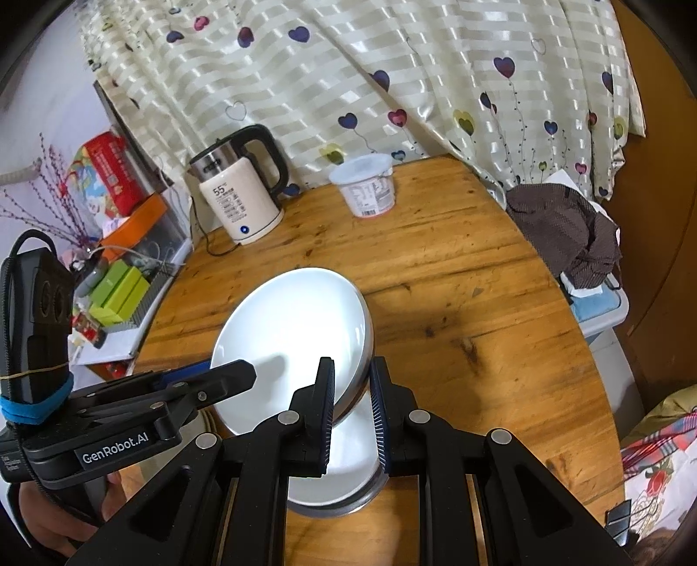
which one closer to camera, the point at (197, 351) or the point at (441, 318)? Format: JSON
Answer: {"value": "point at (441, 318)"}
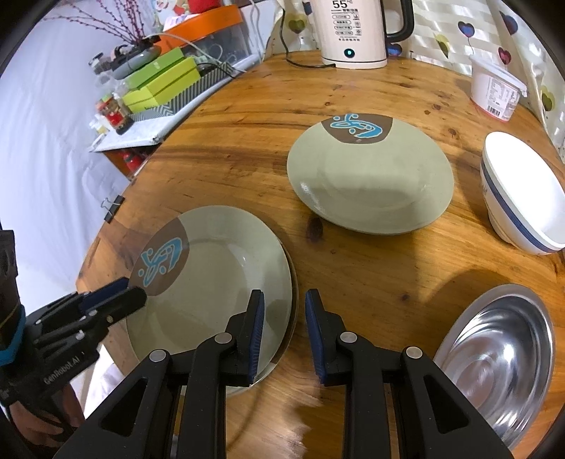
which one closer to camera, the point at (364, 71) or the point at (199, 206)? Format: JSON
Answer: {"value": "point at (199, 206)"}
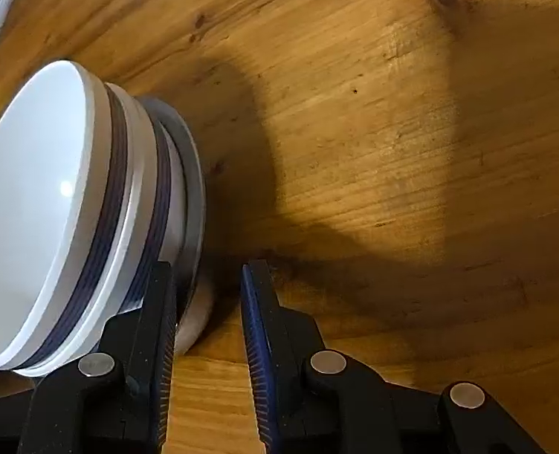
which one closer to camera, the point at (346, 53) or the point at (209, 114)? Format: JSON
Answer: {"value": "point at (346, 53)"}
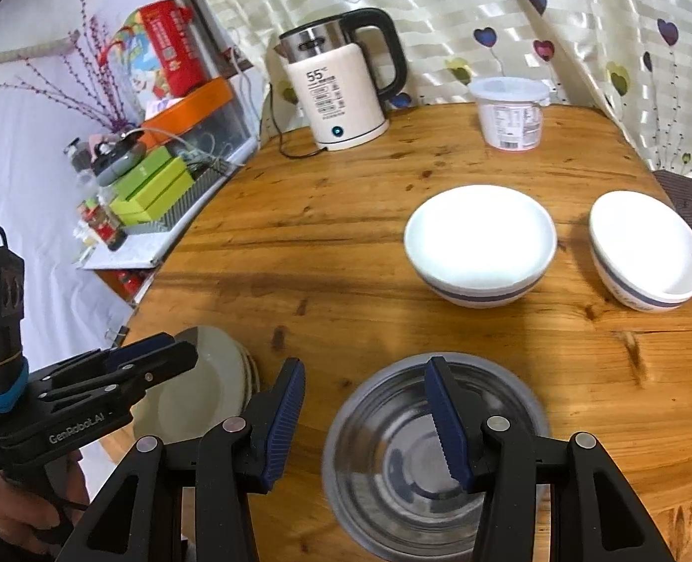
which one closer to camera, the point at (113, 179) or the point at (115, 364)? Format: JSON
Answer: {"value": "point at (115, 364)"}
